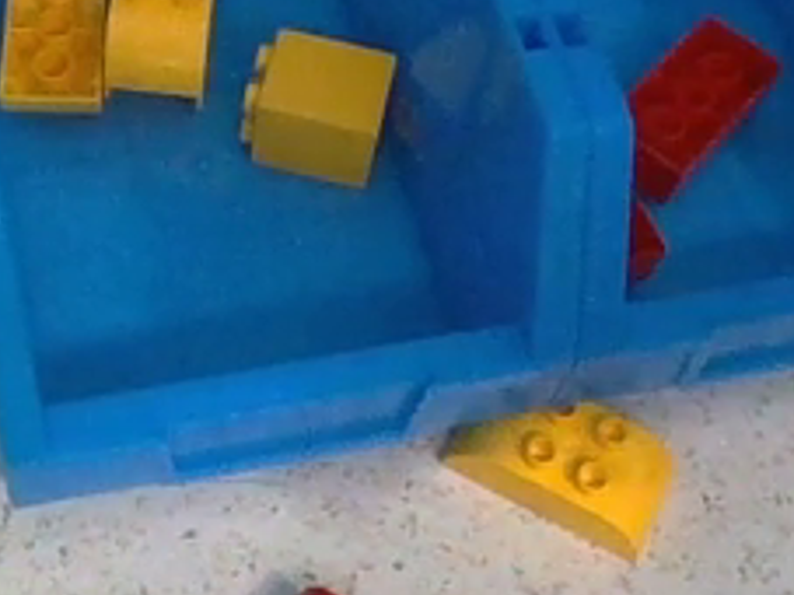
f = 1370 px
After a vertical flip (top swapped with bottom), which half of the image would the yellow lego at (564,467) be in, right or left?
right
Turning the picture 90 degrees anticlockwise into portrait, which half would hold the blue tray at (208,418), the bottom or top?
bottom
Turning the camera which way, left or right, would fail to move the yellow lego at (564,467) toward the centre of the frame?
left
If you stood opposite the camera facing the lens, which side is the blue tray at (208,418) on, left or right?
right
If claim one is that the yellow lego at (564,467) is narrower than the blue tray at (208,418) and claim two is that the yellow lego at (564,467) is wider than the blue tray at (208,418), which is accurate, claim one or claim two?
claim one
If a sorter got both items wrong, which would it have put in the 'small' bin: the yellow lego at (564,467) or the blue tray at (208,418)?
the blue tray
